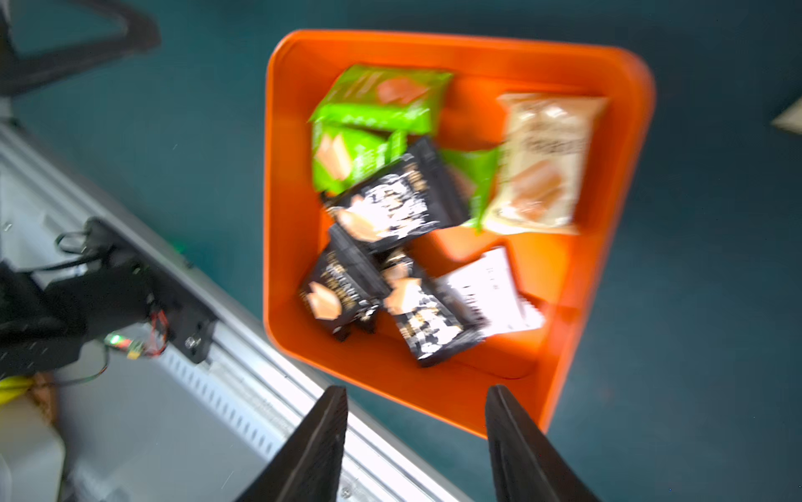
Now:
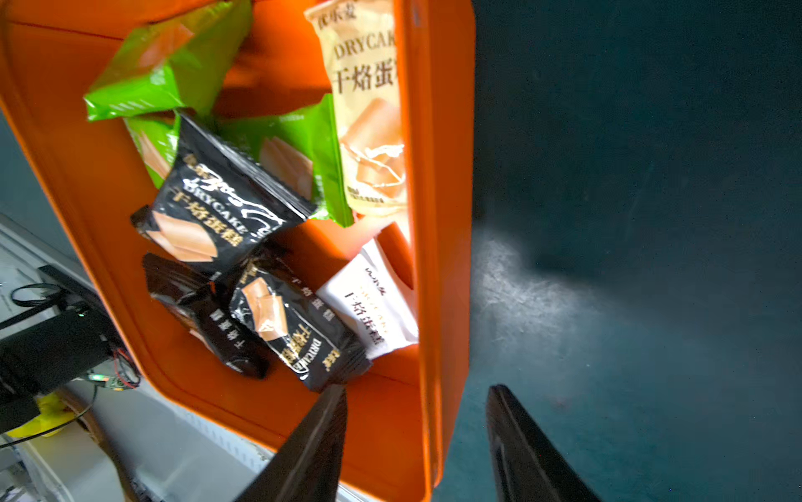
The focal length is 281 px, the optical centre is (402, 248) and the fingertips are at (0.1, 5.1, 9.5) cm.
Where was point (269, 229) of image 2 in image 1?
[435, 226]
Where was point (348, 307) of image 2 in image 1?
[462, 296]
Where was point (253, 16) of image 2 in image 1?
[453, 86]
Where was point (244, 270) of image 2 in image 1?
[390, 255]
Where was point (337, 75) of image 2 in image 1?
[524, 139]
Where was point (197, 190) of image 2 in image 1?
[402, 189]
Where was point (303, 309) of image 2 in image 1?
[432, 292]
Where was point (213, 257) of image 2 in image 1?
[381, 239]
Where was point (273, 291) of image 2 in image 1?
[412, 275]
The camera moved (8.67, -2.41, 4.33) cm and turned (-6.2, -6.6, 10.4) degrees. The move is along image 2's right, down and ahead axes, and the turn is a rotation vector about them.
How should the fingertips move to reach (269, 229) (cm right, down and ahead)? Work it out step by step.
Same point in image 1: (435, 226)
Lens distortion: small
Without the rotation = (435, 226) rotated by (6.2, 6.6, -10.4) degrees = (462, 186)
Shift in x = 462 - 269 = 193 px
Pixels from centre = 462 - 402 = 60 px
Depth = (focal length × move right - pixels from centre × move ahead) / shift = (281 × 8.67 - 60 × 4.33) / 193 = (2436.27 - 259.8) / 193 = 2176.47 / 193 = 11.3 cm
Right of the camera = (x - centre x) × depth / focal length = (269 - 402) × 11.3 / 281 = -5.3 cm
Down from the camera = (y - centre y) × depth / focal length = (229 - 248) × 11.3 / 281 = -0.8 cm
Offset = (right, down, depth) - fingertips = (-5.3, -0.8, 11.3) - (0.1, 5.1, 9.5) = (-5.4, -5.9, 1.8) cm
Would the fingertips close on that exact spot? no
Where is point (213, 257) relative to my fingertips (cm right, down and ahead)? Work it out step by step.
Same point in image 1: (381, 239)
Lens distortion: small
Without the rotation = (381, 239) rotated by (6.2, 6.6, -10.4) degrees = (409, 210)
Shift in x = 409 - 213 = 196 px
Pixels from centre = 409 - 402 = 7 px
Depth = (focal length × move right - pixels from centre × move ahead) / shift = (281 × 8.67 - 7 × 4.33) / 196 = (2436.27 - 30.31) / 196 = 2405.96 / 196 = 12.3 cm
Right of the camera = (x - centre x) × depth / focal length = (213 - 402) × 12.3 / 281 = -8.3 cm
Down from the camera = (y - centre y) × depth / focal length = (257 - 248) × 12.3 / 281 = 0.4 cm
Offset = (right, down, depth) - fingertips = (-8.3, 0.4, 12.3) - (0.1, 5.1, 9.5) = (-8.4, -4.7, 2.8) cm
Would the fingertips close on that exact spot? no
